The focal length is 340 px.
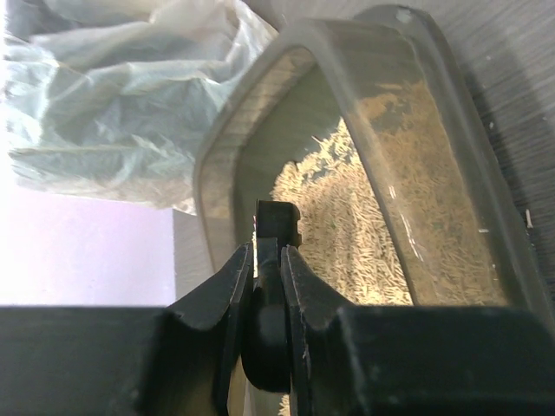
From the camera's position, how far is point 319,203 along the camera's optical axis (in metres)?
0.324

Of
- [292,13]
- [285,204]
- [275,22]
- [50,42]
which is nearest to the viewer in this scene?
[285,204]

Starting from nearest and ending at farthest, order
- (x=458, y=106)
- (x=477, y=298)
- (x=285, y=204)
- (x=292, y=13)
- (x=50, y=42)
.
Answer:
(x=477, y=298), (x=458, y=106), (x=285, y=204), (x=50, y=42), (x=292, y=13)

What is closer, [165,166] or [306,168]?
[306,168]

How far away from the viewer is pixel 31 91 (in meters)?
0.295

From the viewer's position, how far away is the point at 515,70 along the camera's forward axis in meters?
0.188

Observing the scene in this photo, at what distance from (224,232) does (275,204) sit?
5.70 inches

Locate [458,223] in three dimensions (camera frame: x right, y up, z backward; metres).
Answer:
(0.076, -0.005, -0.138)

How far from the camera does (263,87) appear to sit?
0.234 m

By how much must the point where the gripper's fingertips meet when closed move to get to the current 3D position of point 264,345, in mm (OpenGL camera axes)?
(0, -17, 60)

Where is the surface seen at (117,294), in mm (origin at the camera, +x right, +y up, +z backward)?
(-355, -188, -775)

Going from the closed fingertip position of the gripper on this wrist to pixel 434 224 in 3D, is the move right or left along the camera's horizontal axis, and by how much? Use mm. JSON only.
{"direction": "right", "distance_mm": 67}

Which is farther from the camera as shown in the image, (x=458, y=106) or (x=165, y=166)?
(x=165, y=166)

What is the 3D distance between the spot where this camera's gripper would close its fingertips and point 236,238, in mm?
206

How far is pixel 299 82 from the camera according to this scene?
10.50 inches

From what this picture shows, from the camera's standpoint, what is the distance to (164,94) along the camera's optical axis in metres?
0.347

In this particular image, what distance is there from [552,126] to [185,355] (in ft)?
0.687

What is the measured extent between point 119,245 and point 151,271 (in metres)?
0.097

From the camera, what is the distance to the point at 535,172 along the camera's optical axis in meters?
0.178

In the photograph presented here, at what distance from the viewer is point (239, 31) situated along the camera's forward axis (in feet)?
1.292

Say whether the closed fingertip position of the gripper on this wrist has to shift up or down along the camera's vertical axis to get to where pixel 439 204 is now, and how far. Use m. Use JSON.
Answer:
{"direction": "up", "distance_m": 0.021}

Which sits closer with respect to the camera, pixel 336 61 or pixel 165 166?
pixel 336 61

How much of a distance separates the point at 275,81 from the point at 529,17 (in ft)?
0.482

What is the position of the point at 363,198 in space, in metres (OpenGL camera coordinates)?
(0.073, 0.011, -0.273)

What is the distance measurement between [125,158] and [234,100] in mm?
180

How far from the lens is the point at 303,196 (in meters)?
0.346

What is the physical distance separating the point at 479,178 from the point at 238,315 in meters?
0.120
